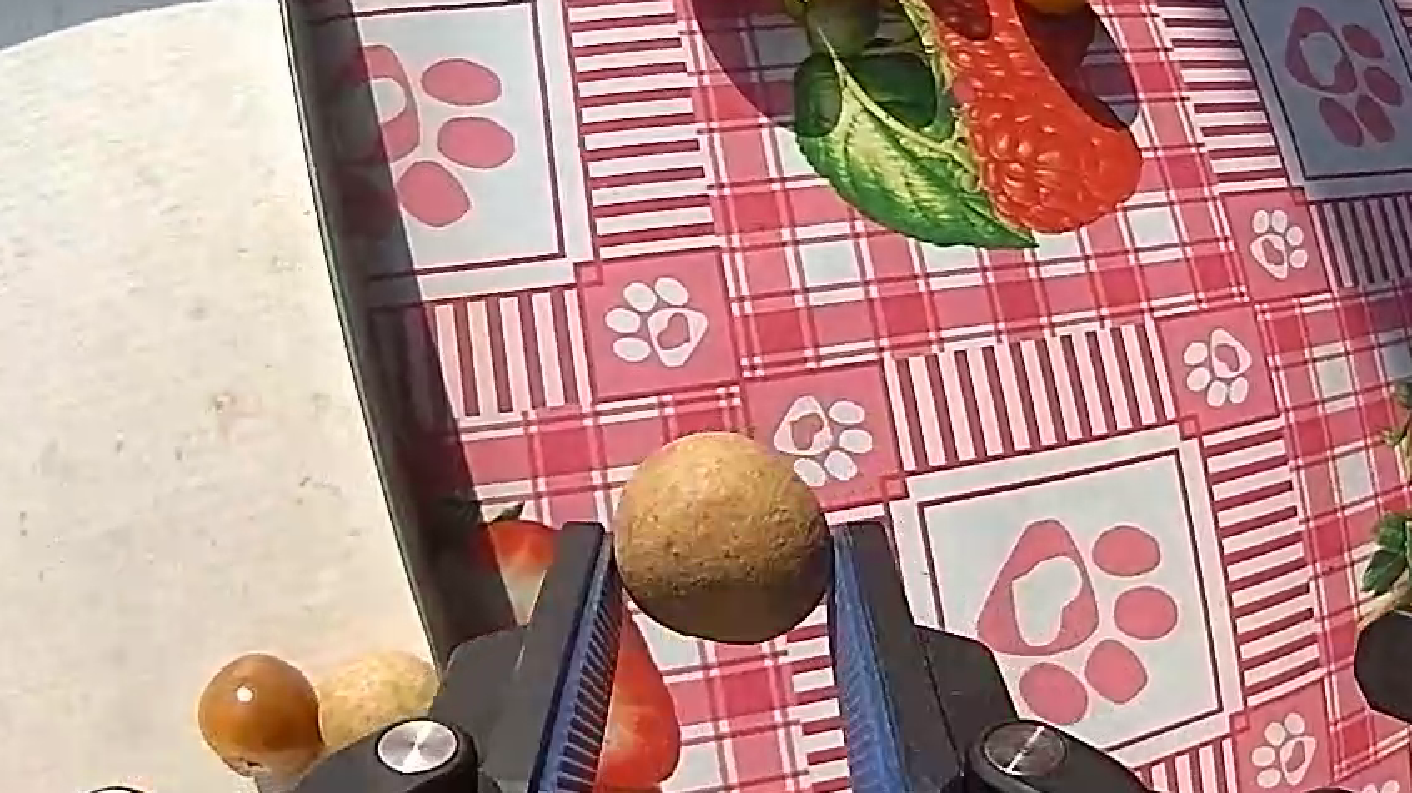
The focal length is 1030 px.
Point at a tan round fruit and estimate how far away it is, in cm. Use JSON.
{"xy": [717, 530], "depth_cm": 11.1}
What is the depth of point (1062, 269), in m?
0.224
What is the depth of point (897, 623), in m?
0.098
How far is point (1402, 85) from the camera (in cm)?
26.0
